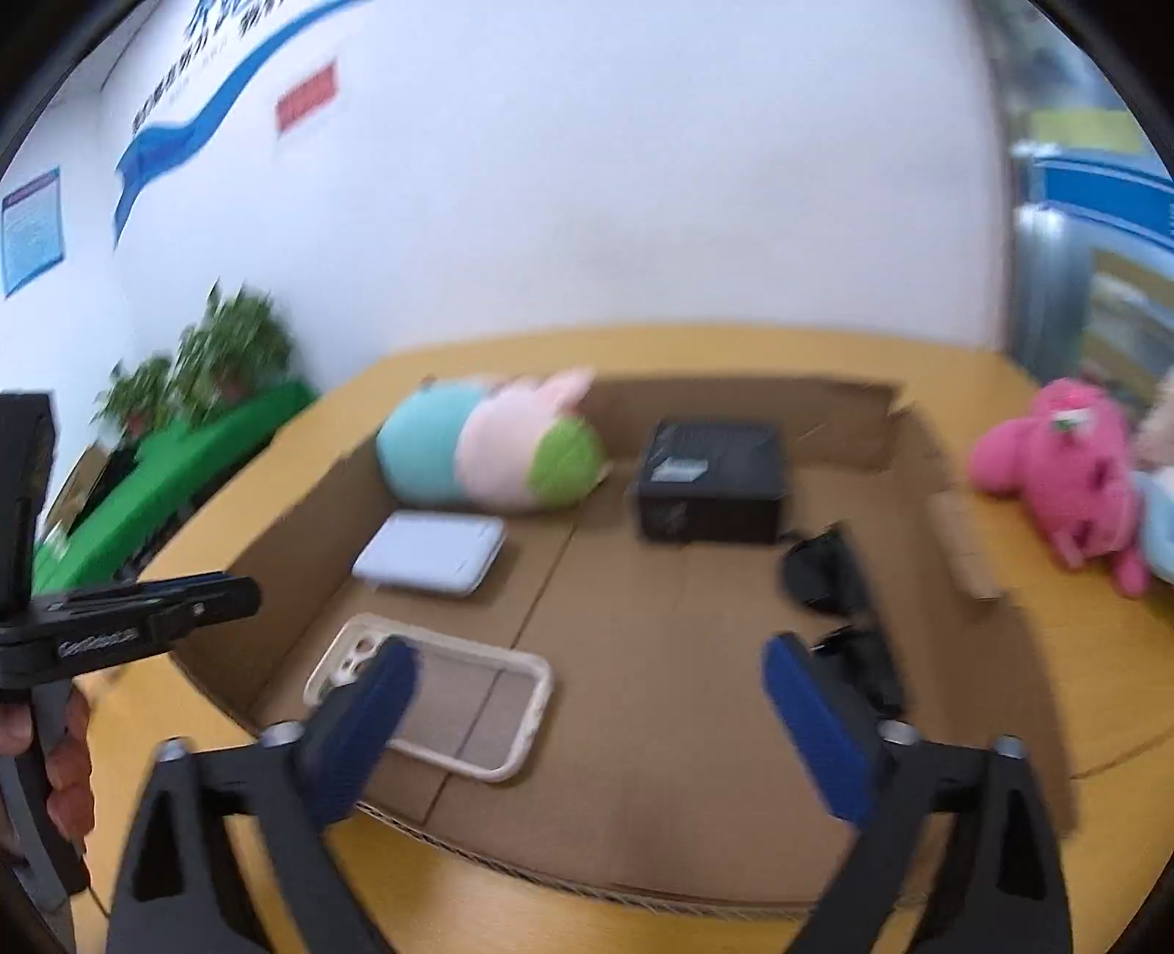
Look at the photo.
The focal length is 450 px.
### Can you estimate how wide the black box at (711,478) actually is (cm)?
9.6 cm

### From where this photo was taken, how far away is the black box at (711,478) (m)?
0.280 m

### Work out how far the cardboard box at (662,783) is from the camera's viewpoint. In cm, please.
17.7 cm

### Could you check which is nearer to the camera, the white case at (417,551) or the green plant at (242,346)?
the white case

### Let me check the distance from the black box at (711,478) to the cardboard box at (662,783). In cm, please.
18.3 cm

